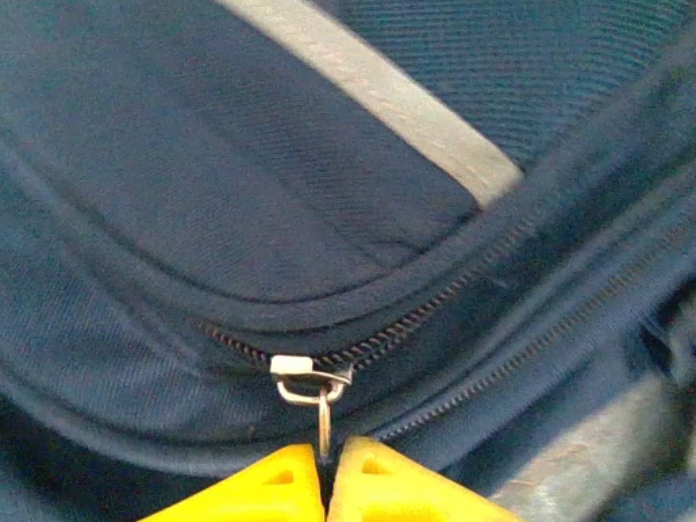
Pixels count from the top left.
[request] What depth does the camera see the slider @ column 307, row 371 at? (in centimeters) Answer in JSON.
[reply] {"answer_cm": 11}
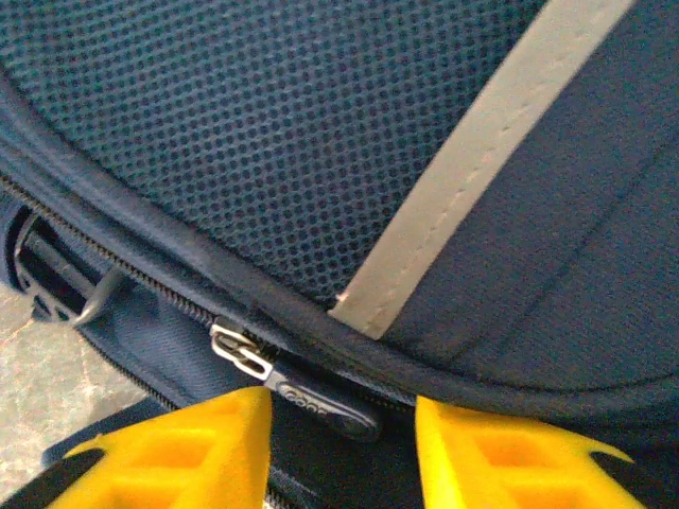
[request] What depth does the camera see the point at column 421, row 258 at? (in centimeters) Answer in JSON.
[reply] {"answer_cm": 7}
